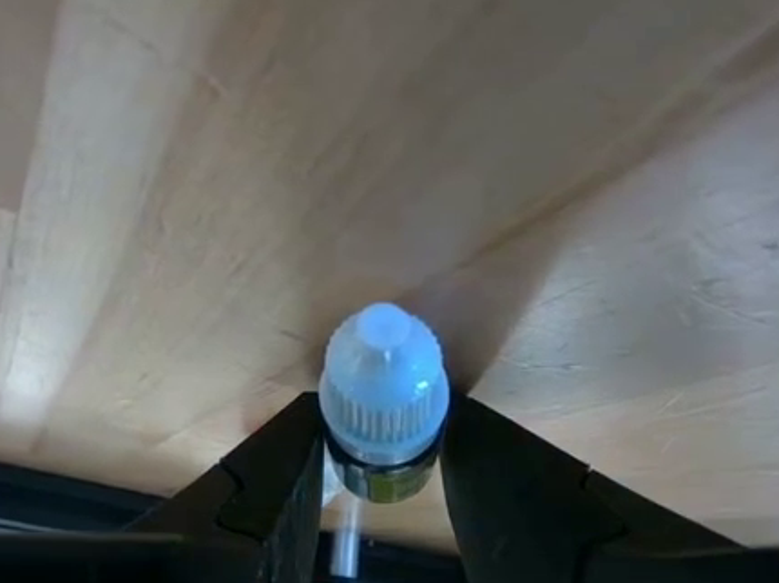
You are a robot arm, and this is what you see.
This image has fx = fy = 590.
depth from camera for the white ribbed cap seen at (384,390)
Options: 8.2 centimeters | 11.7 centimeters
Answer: 8.2 centimeters
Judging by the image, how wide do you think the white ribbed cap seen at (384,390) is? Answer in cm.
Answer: 1.9 centimeters
